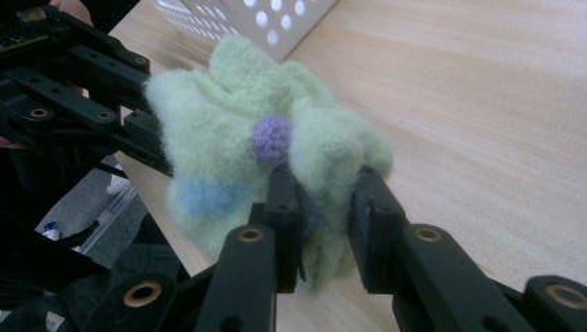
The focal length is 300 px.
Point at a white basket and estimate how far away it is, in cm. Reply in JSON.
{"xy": [274, 22], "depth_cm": 20.6}
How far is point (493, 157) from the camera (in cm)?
13.1
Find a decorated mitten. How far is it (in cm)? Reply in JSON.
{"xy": [251, 115], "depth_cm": 9.5}
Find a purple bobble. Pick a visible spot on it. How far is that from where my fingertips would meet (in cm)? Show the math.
Where the fingertips would meet: at (316, 183), depth ≈ 11.2 cm
Purple bobble: at (272, 130), depth ≈ 8.9 cm
Forward = object depth − fingertip depth = 8.9 − 11.2 = -2.3 cm
Right of the fingertips ≈ -1.5 cm
Down from the fingertips ≈ -1.7 cm
Distance = √(forward² + right² + down²) = √((-2.3)² + (-1.5)² + (-1.7)²) = 3.2 cm
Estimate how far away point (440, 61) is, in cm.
16.7
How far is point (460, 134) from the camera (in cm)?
14.2
